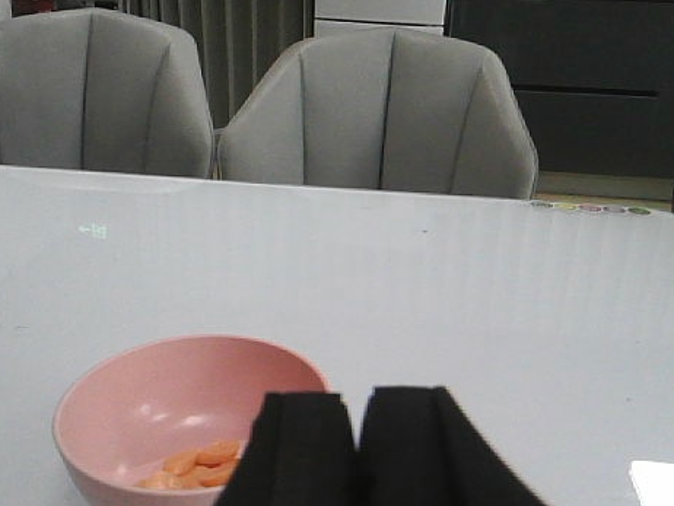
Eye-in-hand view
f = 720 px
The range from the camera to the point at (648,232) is 78 cm.
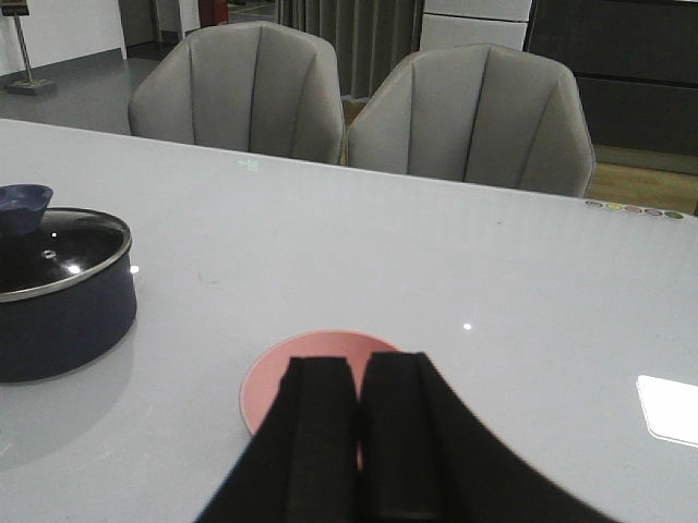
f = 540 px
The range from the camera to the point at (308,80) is 115 cm.
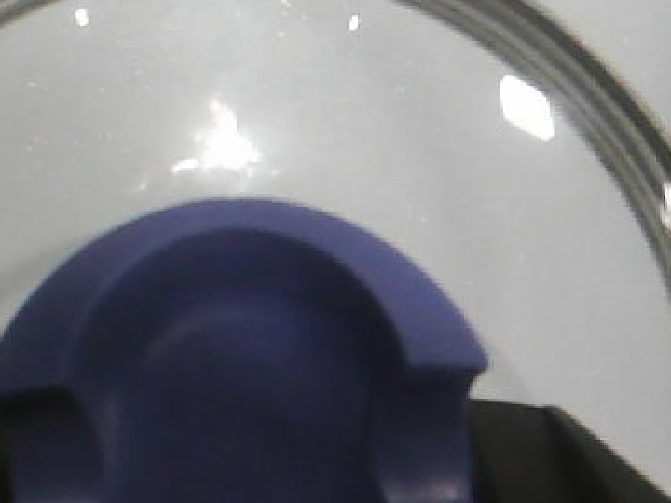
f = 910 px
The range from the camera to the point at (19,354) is 9 cm.
